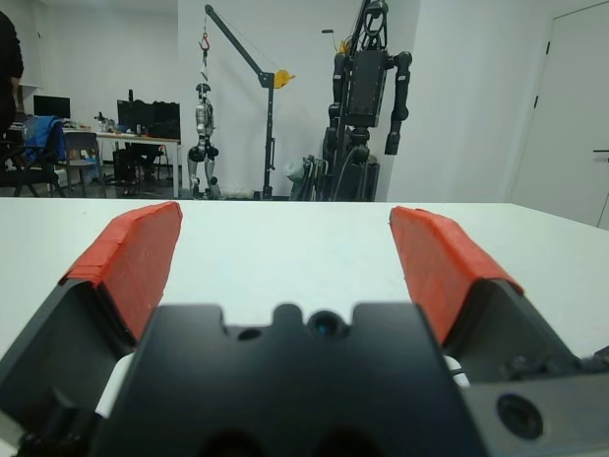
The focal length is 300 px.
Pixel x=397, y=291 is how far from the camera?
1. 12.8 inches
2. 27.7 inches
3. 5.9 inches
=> 1. 12.8 inches
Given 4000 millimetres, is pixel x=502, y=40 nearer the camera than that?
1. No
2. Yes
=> 2. Yes
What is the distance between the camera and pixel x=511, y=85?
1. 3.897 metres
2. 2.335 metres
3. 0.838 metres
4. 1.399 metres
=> 2. 2.335 metres
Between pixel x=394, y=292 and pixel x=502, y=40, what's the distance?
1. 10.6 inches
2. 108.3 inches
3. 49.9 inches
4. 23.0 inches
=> 2. 108.3 inches
